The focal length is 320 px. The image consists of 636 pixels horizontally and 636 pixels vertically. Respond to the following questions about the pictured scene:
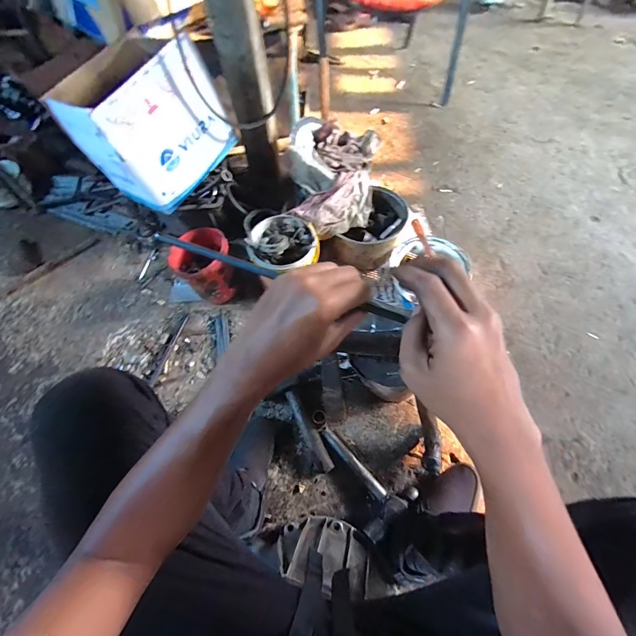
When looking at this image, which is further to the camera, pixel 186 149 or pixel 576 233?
pixel 576 233

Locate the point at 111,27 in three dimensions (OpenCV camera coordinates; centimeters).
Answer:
(-53.8, -75.7, 84.0)

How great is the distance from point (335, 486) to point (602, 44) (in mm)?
2466

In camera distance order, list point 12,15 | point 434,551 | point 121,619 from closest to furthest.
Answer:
point 121,619 → point 434,551 → point 12,15

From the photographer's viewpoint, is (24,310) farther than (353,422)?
Yes

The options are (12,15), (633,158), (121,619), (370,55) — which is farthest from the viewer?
(370,55)

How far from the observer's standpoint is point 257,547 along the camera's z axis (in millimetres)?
628

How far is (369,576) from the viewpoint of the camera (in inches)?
22.34

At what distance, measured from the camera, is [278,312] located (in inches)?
10.01

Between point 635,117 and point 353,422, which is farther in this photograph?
point 635,117

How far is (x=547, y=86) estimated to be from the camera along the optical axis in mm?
1559

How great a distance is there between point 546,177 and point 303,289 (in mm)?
1408

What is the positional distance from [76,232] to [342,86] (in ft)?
4.234

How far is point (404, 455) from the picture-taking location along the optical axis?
766 millimetres

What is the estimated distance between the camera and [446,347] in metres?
0.215

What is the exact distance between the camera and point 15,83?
120.1 centimetres

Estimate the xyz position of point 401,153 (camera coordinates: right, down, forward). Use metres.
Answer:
(0.338, -0.669, 1.310)

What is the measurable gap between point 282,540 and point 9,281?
3.746 feet

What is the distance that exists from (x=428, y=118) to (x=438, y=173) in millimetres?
385

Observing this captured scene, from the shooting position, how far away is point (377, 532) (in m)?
0.666

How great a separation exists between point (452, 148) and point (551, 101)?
2.010ft

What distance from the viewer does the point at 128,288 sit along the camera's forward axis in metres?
1.022

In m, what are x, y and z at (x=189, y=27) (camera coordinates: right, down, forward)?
(-0.370, -0.837, 0.927)
